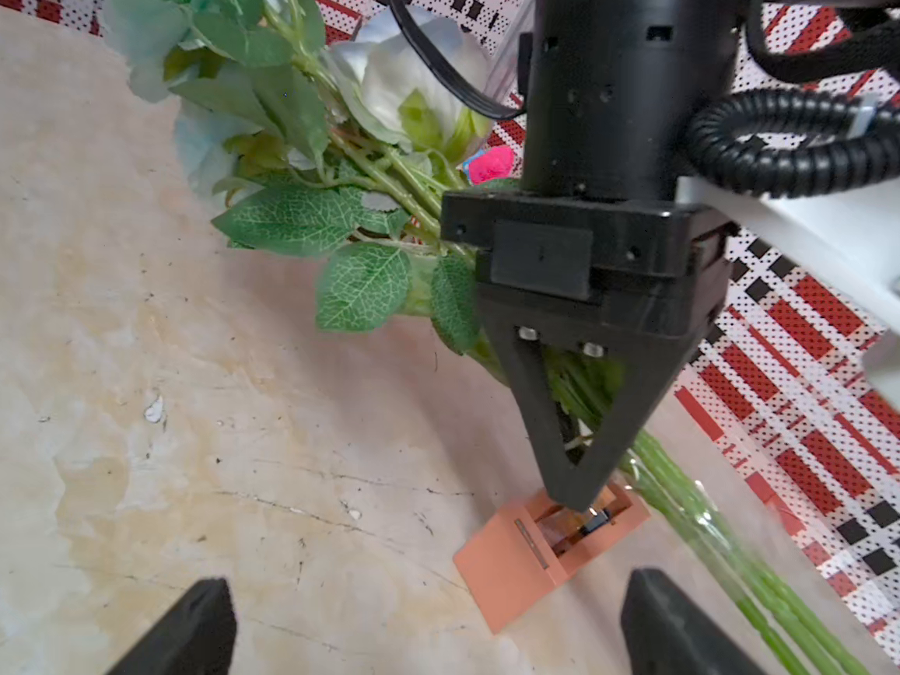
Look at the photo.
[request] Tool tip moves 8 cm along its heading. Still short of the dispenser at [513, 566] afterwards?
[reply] Yes.
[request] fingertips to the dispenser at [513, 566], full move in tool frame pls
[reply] The fingertips will meet the dispenser at [513, 566] after a gripper-frame move of 4.6 cm to the right, 14.4 cm down and 13.2 cm forward.
